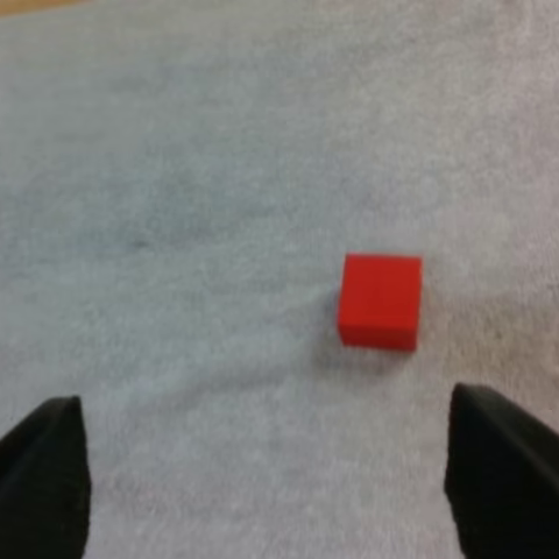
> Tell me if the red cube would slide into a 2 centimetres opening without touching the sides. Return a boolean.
false
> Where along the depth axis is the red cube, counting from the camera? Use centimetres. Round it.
36 centimetres
